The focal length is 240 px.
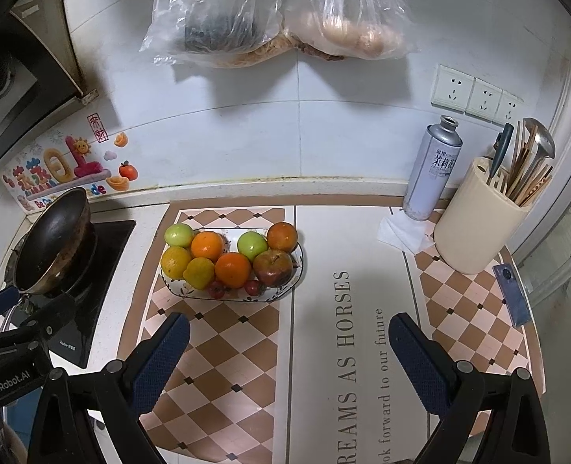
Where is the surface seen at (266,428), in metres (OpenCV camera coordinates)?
(-0.030, 0.287, 0.271)

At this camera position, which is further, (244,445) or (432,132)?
(432,132)

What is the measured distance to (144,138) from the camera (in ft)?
1.491

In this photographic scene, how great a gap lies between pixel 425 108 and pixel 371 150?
0.508ft

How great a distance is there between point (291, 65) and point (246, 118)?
136mm

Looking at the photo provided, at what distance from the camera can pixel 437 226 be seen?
1.519 feet

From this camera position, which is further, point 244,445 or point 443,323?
point 443,323

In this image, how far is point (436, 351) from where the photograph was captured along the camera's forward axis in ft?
0.239

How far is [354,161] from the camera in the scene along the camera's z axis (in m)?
0.506

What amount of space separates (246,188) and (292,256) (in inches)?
8.43

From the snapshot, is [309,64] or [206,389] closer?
[206,389]

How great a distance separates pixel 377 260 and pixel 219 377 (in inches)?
13.99

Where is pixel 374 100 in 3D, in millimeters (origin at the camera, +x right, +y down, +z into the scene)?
(165, -249, 389)

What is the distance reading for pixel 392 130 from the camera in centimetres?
43.4

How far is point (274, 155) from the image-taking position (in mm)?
503

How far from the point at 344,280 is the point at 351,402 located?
0.216m

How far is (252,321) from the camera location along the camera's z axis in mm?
387

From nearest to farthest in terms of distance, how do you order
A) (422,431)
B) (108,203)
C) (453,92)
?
(422,431)
(453,92)
(108,203)

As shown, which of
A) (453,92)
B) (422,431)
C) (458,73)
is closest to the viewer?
(422,431)

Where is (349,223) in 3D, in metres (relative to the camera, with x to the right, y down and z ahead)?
(0.137, -0.019, 0.510)

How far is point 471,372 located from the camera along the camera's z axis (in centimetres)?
5.7

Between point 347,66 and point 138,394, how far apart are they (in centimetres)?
47.3

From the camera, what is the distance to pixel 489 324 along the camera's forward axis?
0.327 m
